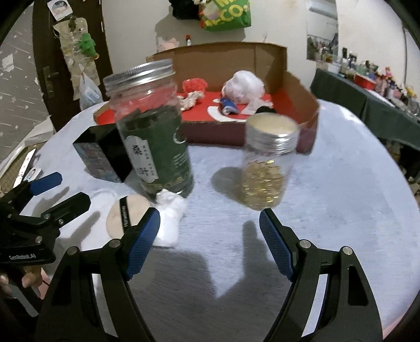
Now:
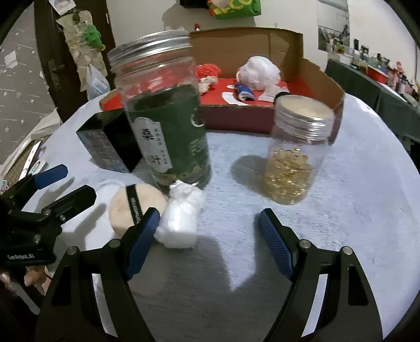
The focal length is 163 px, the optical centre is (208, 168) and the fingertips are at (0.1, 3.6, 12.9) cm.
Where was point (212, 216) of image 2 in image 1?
[193, 220]
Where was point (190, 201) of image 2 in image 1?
[173, 207]
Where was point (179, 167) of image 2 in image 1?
[164, 178]
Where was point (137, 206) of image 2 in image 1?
[126, 212]
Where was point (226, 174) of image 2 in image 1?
[207, 184]
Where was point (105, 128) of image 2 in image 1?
[99, 141]
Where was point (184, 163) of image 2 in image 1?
[168, 174]
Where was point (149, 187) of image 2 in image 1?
[139, 195]
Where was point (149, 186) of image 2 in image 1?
[138, 194]
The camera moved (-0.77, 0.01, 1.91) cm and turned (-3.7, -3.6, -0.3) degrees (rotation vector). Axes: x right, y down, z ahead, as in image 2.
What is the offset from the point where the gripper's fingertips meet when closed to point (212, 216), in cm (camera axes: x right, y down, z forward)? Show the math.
Match in image 1: (193, 220)
Lens distortion: small
Without the rotation = (193, 220) rotated by (3.7, 3.6, 0.3) degrees = (203, 208)
Parallax in x = 203 - 212 = -9 px, too small to triangulate
Depth ≈ 12.4 cm
Right of the camera = (x - centre x) * depth / focal length = (212 - 208) * 12.4 / 163 = 0.3 cm
Down from the camera = (y - centre y) * depth / focal length = (216 - 168) * 12.4 / 163 = 3.7 cm
Offset = (right, down, depth) - fingertips = (0.3, 3.7, 12.4) - (0.1, 3.6, 12.9) = (0.2, 0.1, -0.5) cm
Would the fingertips close on that exact spot? yes
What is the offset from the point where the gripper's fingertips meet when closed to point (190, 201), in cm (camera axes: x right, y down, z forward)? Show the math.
Match in image 1: (173, 207)
Lens distortion: small
Without the rotation = (173, 207) rotated by (3.7, 3.6, 0.3) degrees = (184, 195)
Parallax in x = 184 - 190 = -6 px, too small to triangulate
Depth ≈ 11.2 cm
Right of the camera = (x - centre x) * depth / focal length = (190 - 208) * 11.2 / 163 = -1.2 cm
Down from the camera = (y - centre y) * depth / focal length = (201 - 168) * 11.2 / 163 = 2.3 cm
Offset = (right, down, depth) - fingertips = (-1.2, 2.3, 11.2) - (0.1, 3.6, 12.9) = (-1.3, -1.3, -1.7) cm
Would the fingertips close on that exact spot? maybe
